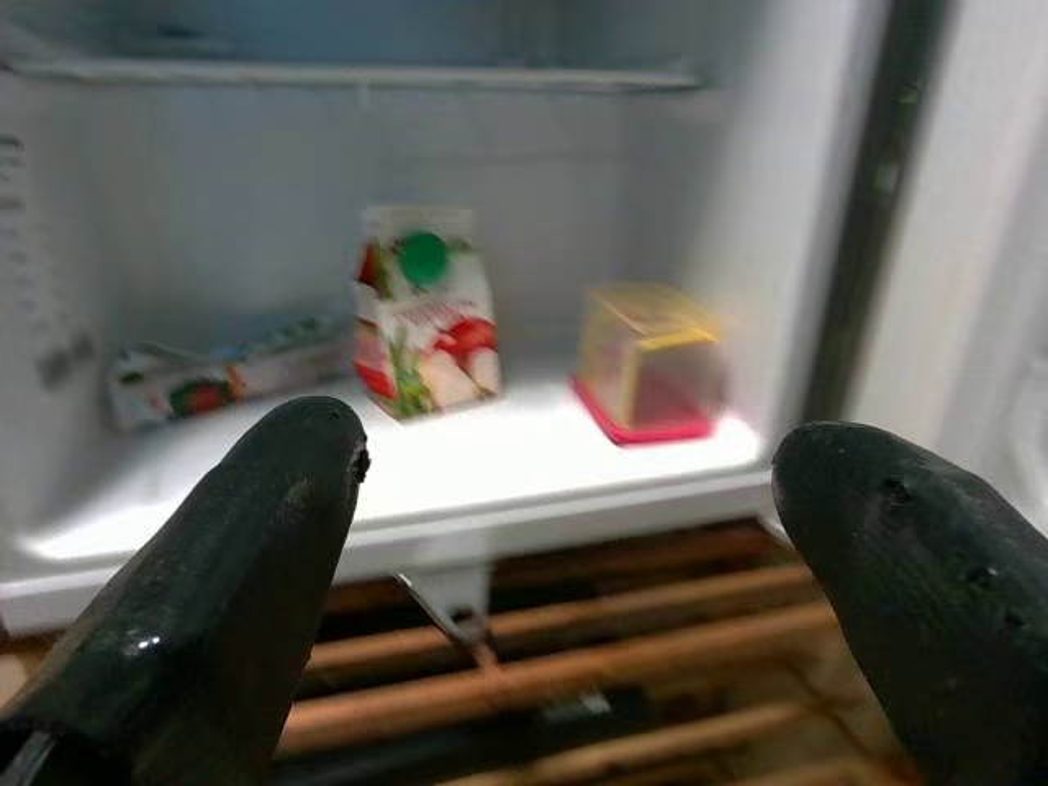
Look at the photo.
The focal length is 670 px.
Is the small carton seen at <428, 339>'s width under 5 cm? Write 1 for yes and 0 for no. 0
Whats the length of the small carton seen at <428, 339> 11.8 cm
